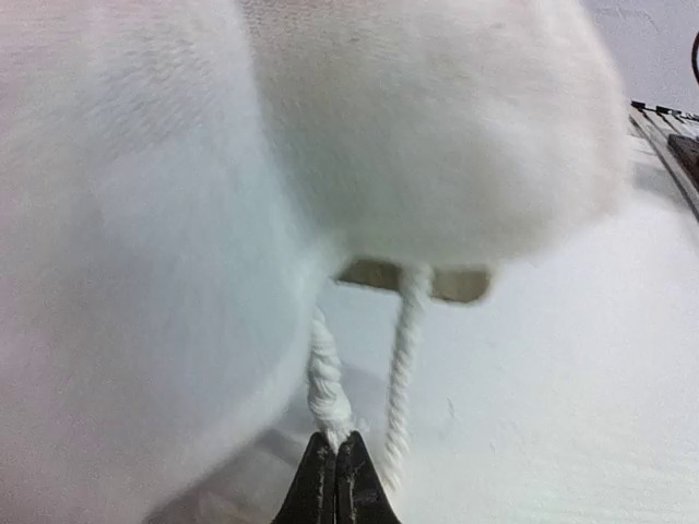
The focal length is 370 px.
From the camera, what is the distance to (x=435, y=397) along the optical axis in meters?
0.126

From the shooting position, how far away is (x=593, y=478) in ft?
0.283

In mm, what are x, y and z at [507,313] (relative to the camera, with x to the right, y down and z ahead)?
(74, 25, 153)

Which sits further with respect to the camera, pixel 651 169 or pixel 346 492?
pixel 651 169

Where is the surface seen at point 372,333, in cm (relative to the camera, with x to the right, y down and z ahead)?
(1.4, 3.3, 15.7)

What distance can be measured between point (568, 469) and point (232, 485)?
112mm

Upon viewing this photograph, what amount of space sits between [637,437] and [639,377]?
2.8 centimetres

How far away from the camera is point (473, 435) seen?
4.38 inches

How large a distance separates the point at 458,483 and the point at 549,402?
46 mm

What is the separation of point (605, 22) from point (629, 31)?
3.2 centimetres

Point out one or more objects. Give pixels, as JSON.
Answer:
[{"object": "white cord", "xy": [328, 382]}]

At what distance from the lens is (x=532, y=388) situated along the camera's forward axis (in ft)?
0.396

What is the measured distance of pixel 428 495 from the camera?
0.097 m

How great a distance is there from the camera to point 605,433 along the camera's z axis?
0.320ft

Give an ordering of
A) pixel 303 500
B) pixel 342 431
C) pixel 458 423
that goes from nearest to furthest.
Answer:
pixel 303 500, pixel 342 431, pixel 458 423

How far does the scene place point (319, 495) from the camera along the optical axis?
6.4 centimetres

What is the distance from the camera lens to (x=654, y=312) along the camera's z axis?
13.3cm
